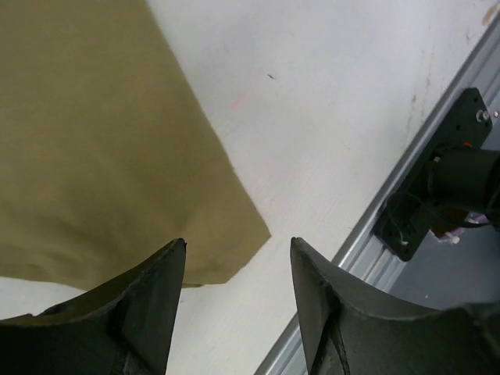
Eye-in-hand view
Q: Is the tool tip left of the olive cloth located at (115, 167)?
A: no
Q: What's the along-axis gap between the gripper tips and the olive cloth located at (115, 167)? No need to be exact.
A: 0.06 m
